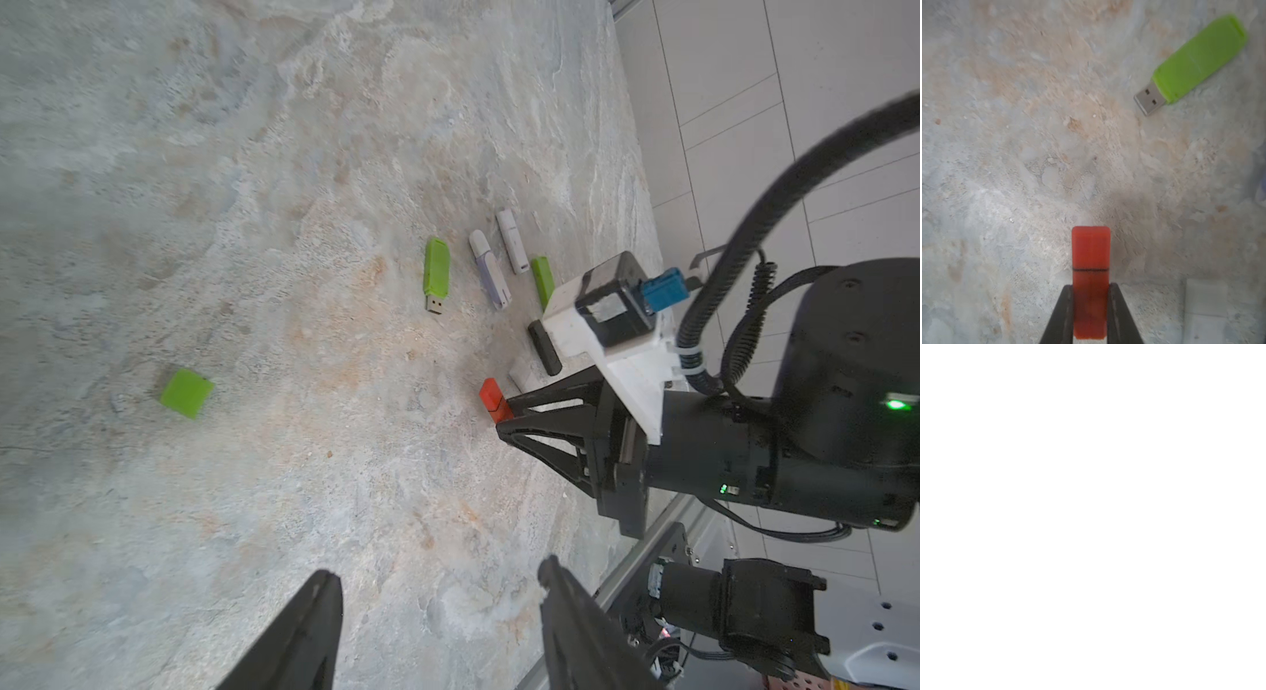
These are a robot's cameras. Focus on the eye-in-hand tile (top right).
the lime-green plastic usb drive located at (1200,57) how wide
1.9 cm

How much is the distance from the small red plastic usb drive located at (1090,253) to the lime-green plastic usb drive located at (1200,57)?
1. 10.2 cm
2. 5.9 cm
1.

